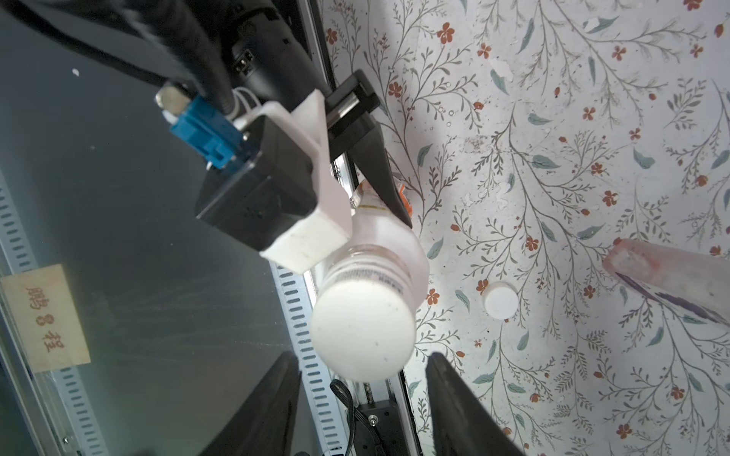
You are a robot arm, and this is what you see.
the bottle seen at 373,284 distance from fingertips: 3.4 centimeters
sideways move to the white cap seen at 500,296: right: 16.3 centimeters
the white cap seen at 500,296 forward offset from the jaw tips along the approach axis: 17.5 centimeters
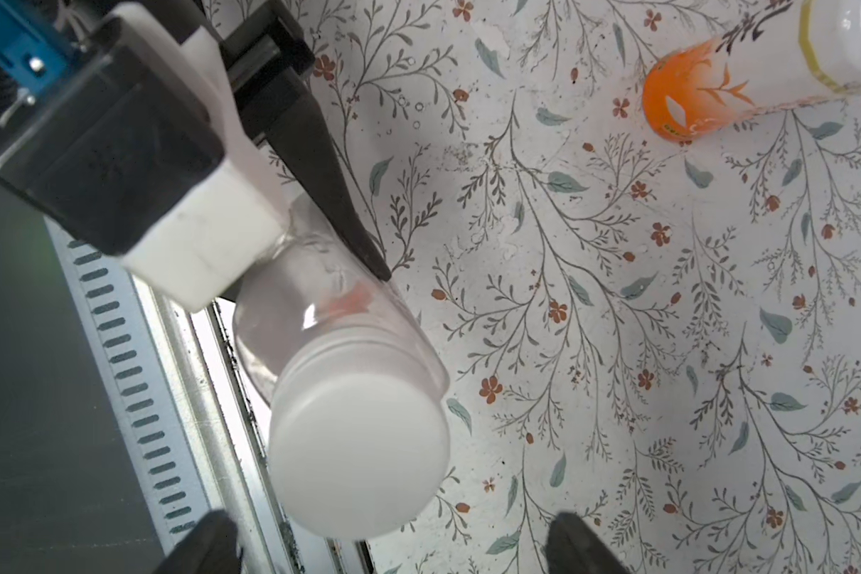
the white cap seen at 357,420 distance from fingertips: 2.4 centimeters
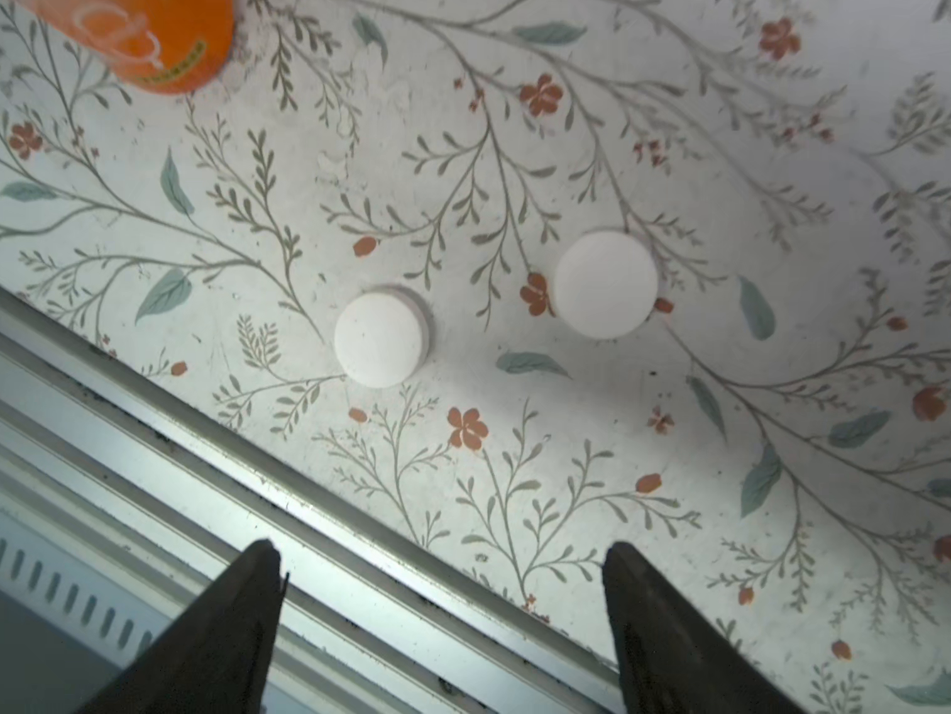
the white cap seen at 381,332 distance from fingertips: 9.8 centimeters
